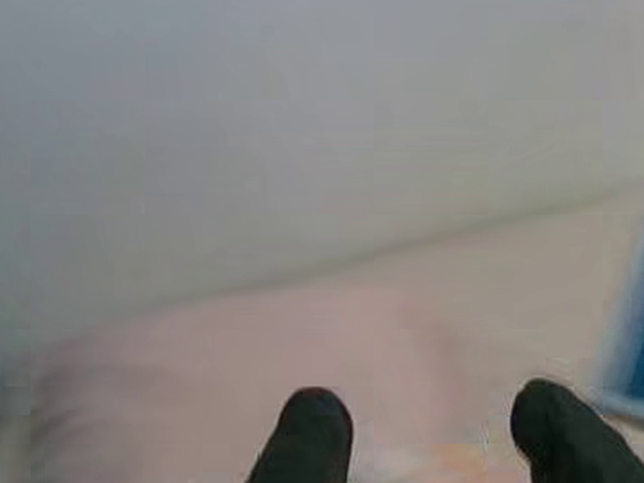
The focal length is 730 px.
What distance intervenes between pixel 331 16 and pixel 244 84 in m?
0.12

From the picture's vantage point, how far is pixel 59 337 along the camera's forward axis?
0.91m

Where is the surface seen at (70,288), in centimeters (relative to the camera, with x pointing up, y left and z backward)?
(-5.8, 29.8, -89.3)

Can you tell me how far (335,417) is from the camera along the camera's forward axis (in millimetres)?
97

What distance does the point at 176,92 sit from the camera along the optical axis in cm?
84.2

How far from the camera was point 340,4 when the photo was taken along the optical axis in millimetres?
838

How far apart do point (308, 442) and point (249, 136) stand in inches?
31.50

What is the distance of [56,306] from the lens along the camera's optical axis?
897 mm

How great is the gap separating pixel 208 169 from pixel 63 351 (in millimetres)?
268

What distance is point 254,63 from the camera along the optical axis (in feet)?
2.77

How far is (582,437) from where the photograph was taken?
0.08 m

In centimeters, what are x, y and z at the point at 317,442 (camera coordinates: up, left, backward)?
(-2.5, 0.1, -8.8)

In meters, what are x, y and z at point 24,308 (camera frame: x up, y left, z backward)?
(-0.081, 0.351, -0.888)

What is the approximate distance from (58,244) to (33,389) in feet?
0.55

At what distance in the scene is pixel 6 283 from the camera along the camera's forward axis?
0.87 metres

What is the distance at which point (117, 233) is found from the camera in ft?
2.89
